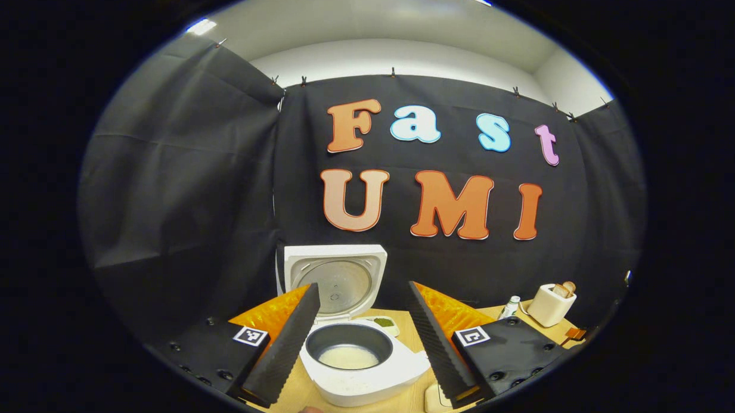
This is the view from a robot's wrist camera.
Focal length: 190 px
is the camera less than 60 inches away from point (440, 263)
Yes

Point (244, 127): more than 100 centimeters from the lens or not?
No

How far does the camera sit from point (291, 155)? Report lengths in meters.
I'd say 0.916 meters.

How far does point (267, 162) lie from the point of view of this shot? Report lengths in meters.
It's roughly 0.870 meters from the lens.

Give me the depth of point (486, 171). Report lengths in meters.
Looks like 0.752 meters.

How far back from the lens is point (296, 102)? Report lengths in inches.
Roughly 35.8 inches from the viewpoint.

